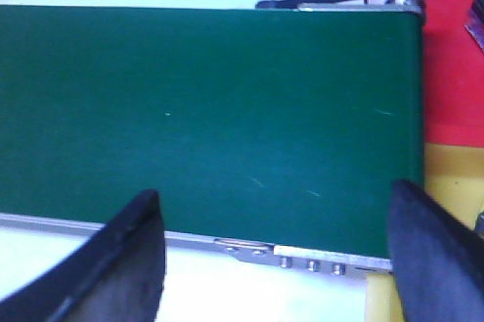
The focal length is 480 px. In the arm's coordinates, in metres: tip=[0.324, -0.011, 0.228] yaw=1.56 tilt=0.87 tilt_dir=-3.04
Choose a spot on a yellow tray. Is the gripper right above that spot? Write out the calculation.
Yellow tray: at (451, 167)
Where the gripper would land: (329, 307)
Offset right in the image ≈ 0.087 m
Offset up in the image ≈ 0.082 m
Image right, in the arm's axes = (cos(yaw), sin(yaw)) = (cos(1.56), sin(1.56)) = (0.011, 1.000)
Image up, in the arm's axes = (-sin(yaw), cos(yaw)) = (-1.000, 0.011)
Move = offset right · image right + offset up · image up = 0.087 · (0.011, 1.000) + 0.082 · (-1.000, 0.011) = (-0.081, 0.088) m
New position = tip + move = (0.324, -0.011) + (-0.081, 0.088) = (0.243, 0.077) m
Length of the move = √((-0.081)² + 0.088²) = 0.120 m
Lined up (within 0.02 m)? 0.120 ≥ 0.02, so no
